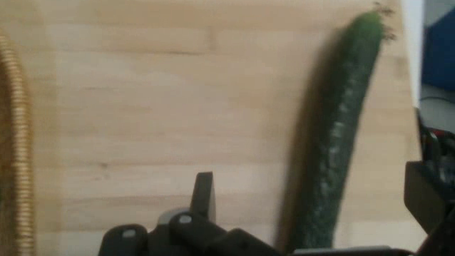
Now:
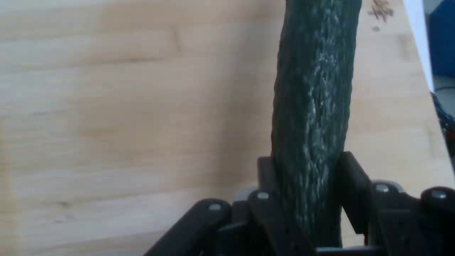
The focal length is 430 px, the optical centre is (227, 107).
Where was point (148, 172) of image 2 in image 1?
[175, 147]
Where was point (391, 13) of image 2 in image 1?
[393, 38]
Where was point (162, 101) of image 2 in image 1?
[192, 90]
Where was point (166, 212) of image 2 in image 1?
[187, 182]
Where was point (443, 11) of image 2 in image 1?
[442, 26]
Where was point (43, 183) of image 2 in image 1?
[88, 146]
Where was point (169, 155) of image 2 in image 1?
[193, 135]
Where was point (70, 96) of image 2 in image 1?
[116, 76]
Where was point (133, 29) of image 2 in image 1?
[173, 25]
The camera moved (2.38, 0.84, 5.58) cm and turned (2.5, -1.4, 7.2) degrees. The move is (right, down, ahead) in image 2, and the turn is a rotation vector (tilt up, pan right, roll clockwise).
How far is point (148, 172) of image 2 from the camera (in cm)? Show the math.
Same point in image 1: (175, 147)
Lens distortion: small
Without the rotation = (175, 147) rotated by (-2.5, 1.4, -7.2) degrees = (192, 171)
Disparity in x = 192 - 148 = 44 px
Pixels from centre = 192 - 227 = -35 px
Depth = (focal length * move right - pixels from centre * move ahead) / disparity = (430 * 2.38 - (-35) * 5.58) / 44 = (1023.4 - (-195.3)) / 44 = 1218.7 / 44 = 27.7 cm
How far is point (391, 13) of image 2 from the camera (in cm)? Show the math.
Same point in image 1: (393, 38)
Lens distortion: small
Without the rotation = (393, 38) rotated by (-2.5, 1.4, -7.2) degrees = (395, 36)
Disparity in y = 36 - 13 = 23 px
Pixels from centre = 36 - 107 = -71 px
Depth = (focal length * move down - pixels from centre * move ahead) / disparity = (430 * 0.84 - (-71) * 5.58) / 23 = (361.2 - (-396.18)) / 23 = 757.38 / 23 = 32.9 cm
